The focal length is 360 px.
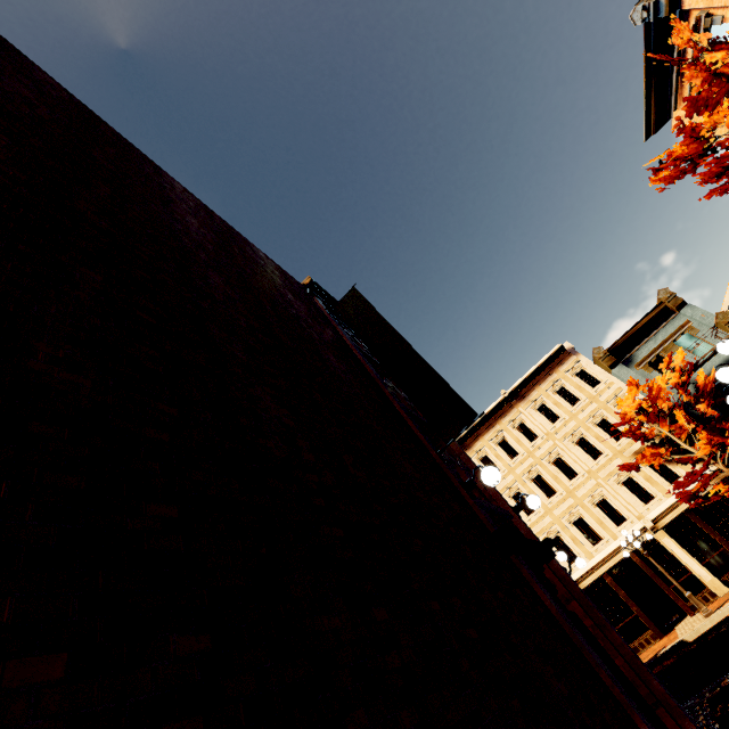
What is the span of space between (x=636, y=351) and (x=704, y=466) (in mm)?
8129

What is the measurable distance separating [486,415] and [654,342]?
10.4m

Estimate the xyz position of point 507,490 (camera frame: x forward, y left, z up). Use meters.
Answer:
(22.84, -8.96, -7.89)

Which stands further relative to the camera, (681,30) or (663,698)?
(681,30)

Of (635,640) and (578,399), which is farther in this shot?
(578,399)

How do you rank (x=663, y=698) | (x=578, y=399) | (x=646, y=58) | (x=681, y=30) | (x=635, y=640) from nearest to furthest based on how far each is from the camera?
1. (x=663, y=698)
2. (x=681, y=30)
3. (x=646, y=58)
4. (x=635, y=640)
5. (x=578, y=399)

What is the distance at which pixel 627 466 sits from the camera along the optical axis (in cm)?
1842

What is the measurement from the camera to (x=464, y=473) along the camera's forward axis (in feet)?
25.7

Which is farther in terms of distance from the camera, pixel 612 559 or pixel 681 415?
pixel 612 559

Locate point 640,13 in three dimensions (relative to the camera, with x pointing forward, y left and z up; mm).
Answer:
(14320, -10852, 13806)

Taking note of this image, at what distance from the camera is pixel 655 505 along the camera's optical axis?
18641 mm

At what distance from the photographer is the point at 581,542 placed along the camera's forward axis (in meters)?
19.6

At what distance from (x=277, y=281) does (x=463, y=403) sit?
4608 mm

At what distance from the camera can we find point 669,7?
45.4ft

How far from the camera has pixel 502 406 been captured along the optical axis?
2488 cm

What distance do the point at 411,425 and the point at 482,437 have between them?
19.8m

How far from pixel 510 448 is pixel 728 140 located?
17.7 m

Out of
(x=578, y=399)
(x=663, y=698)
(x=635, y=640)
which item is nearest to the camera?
(x=663, y=698)

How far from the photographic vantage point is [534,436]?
23.2 metres

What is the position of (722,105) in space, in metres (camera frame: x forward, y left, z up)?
(10.57, -10.39, 7.51)

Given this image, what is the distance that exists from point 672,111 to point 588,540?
21495 millimetres

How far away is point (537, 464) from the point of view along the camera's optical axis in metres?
22.4

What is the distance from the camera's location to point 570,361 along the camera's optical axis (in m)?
23.8
